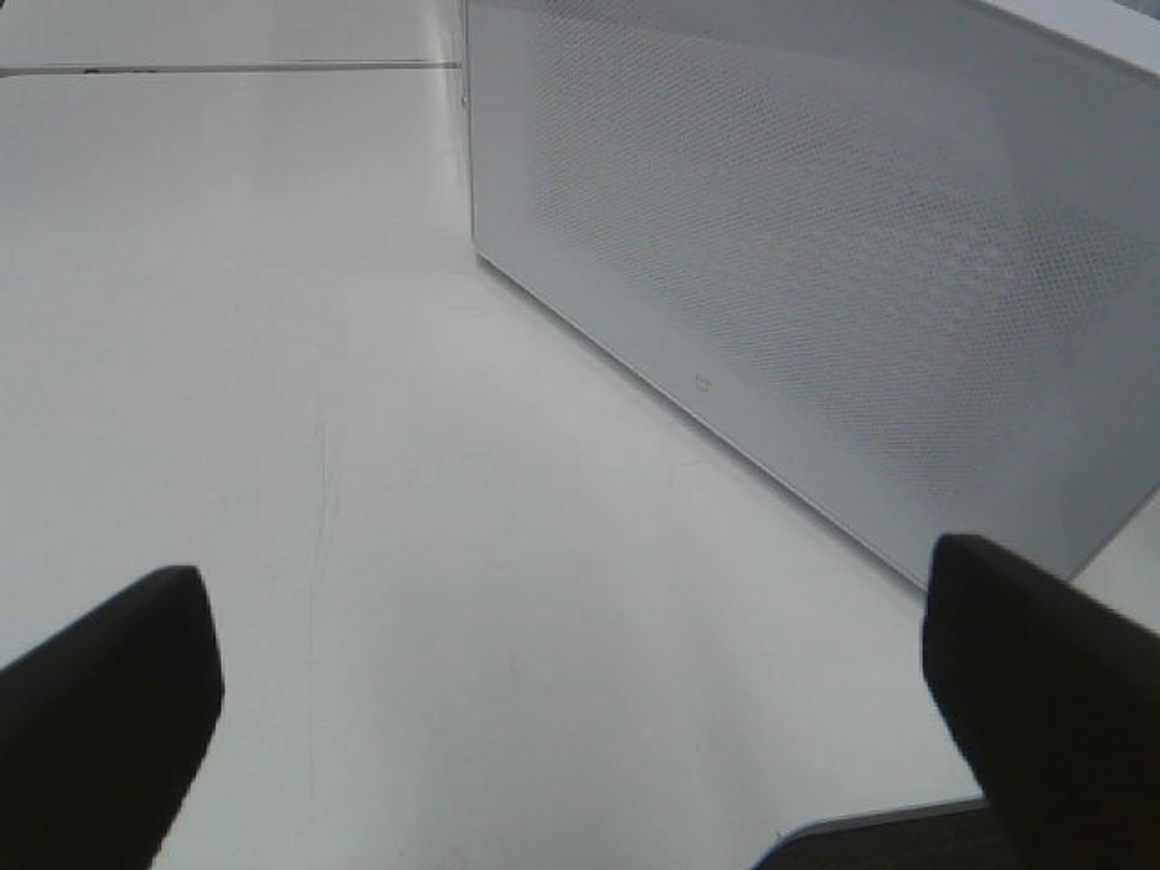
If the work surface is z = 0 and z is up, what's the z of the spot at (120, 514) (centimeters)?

about 0.0 cm

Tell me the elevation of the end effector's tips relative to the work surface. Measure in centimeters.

about 24.8 cm

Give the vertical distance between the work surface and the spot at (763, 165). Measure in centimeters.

about 16.3 cm

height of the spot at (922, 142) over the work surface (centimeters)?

about 20.0 cm

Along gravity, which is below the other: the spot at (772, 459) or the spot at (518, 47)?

the spot at (772, 459)

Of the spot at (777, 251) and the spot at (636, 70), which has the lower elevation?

the spot at (777, 251)

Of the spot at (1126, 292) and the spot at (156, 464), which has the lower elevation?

the spot at (156, 464)

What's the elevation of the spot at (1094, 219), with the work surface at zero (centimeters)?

about 20.3 cm

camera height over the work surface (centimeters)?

about 35.9 cm

